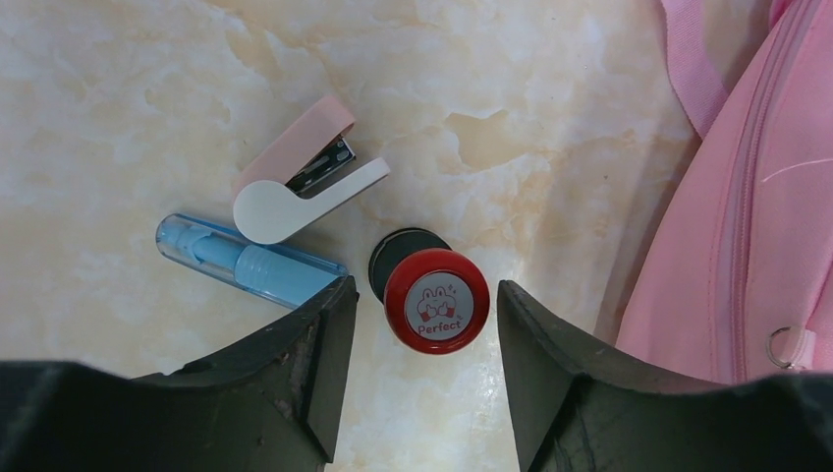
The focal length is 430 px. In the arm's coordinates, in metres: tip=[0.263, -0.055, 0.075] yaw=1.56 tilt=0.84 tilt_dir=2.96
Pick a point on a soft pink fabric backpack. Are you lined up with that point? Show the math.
Soft pink fabric backpack: at (727, 320)
Going straight down, the gripper lands at: (423, 291)
Error right in the image ≈ 0.120 m
Error up in the image ≈ -0.015 m
Image right, in the arm's axes = (cos(yaw), sin(yaw)) = (cos(1.56), sin(1.56)) = (0.011, 1.000)
Image up, in the arm's axes = (-sin(yaw), cos(yaw)) = (-1.000, 0.011)
Move = error right × image right + error up × image up = 0.120 × (0.011, 1.000) + (-0.015) × (-1.000, 0.011) = (0.016, 0.120) m
New position = tip + move = (0.263, -0.055) + (0.016, 0.120) = (0.279, 0.065) m
Distance to move = √(0.016² + 0.120²) = 0.121 m
Lined up (within 0.02 m)? 0.121 ≥ 0.02, so no
